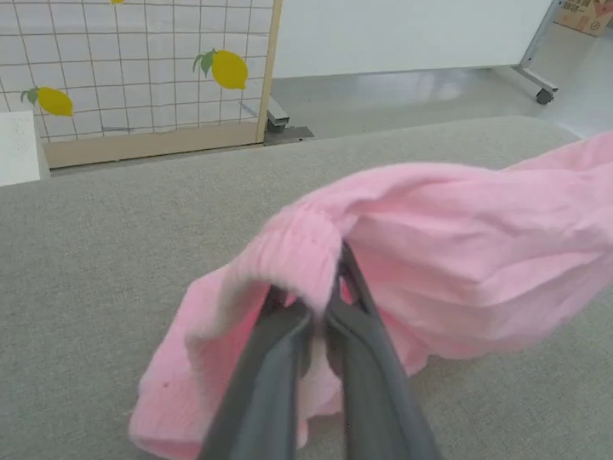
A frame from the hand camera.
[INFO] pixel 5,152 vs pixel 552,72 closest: pixel 5,152
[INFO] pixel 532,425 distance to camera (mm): 282
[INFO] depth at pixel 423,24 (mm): 1229
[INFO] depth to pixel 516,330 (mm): 167
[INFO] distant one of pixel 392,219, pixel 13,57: pixel 13,57
